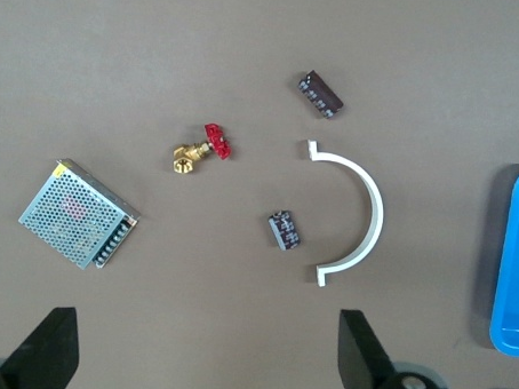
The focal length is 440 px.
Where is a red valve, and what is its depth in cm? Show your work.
Position in the image: (221, 144)
Endpoints: (209, 124), (225, 158)
Size in the image = √((225 - 209)² + (158 - 124)²) = 38 px
True size ≈ 4.8 cm
Depth = focal length · true size / size in the image = 440 · 4.8 / 38 = 55.6 cm
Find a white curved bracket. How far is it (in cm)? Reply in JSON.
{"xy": [354, 257], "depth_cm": 59.7}
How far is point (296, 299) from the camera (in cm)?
62.7
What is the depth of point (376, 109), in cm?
59.8
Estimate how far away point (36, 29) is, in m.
0.594
